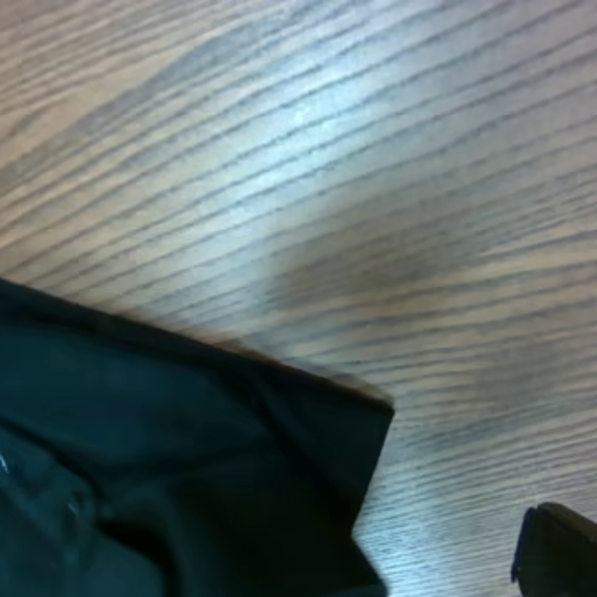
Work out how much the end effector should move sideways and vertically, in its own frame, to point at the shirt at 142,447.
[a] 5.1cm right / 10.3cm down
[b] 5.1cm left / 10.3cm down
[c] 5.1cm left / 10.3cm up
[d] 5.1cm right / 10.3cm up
b

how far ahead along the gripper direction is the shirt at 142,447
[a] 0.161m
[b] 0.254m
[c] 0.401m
a

